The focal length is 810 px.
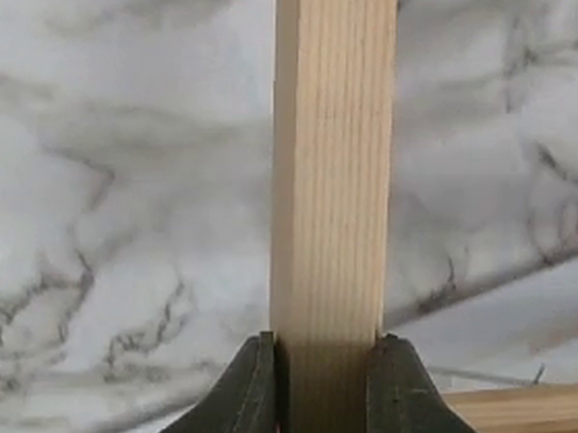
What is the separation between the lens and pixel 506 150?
0.227m

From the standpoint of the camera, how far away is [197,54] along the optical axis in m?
0.204

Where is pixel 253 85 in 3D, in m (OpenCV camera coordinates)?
(-0.008, -0.033, 0.208)

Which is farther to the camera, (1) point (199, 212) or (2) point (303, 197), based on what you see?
(1) point (199, 212)

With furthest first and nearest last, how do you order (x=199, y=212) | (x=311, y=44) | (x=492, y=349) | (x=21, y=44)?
1. (x=492, y=349)
2. (x=199, y=212)
3. (x=21, y=44)
4. (x=311, y=44)

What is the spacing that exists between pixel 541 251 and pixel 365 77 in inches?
5.21

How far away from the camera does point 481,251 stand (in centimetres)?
23.6

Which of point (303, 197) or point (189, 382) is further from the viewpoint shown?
point (189, 382)

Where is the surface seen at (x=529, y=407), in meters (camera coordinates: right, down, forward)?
(0.050, 0.039, 0.162)

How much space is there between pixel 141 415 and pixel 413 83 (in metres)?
0.120

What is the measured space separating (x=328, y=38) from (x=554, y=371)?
0.542 ft

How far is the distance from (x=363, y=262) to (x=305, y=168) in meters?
0.018

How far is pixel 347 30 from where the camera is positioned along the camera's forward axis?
0.418 ft

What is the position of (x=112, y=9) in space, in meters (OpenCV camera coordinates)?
(-0.041, -0.048, 0.197)

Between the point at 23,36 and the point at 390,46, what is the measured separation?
0.335 ft

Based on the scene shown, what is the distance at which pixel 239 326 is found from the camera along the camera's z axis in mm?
229

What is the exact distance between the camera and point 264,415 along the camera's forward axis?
0.345ft

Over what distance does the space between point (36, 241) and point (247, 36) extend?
7.4cm

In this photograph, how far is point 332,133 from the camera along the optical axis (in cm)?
12.7

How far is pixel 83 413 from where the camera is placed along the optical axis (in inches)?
9.04

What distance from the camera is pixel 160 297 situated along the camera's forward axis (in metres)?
0.222

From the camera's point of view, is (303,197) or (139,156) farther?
(139,156)

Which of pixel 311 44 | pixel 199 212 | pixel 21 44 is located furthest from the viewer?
pixel 199 212
